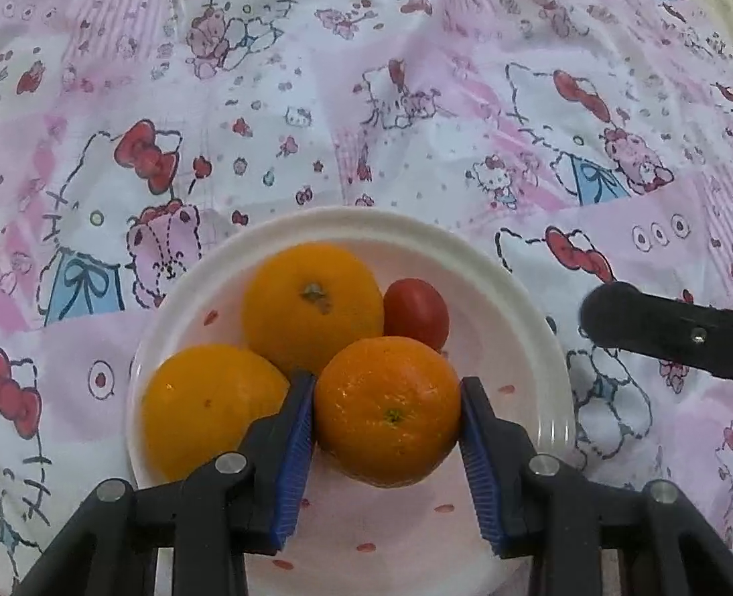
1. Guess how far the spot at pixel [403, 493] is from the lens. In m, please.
0.174m
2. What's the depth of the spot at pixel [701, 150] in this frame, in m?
0.247m
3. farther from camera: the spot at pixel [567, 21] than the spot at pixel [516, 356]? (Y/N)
Y
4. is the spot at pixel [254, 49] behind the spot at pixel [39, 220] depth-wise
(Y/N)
Y
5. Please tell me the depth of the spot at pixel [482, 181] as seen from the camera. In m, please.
0.232m
